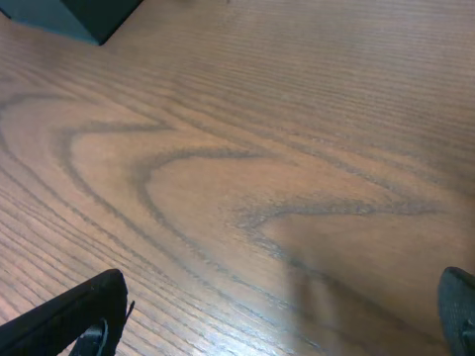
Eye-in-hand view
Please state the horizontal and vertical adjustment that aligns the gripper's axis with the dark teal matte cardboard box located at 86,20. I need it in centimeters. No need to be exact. left: 18, then up: 8
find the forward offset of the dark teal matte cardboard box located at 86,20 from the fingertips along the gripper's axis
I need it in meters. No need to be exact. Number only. 0.26
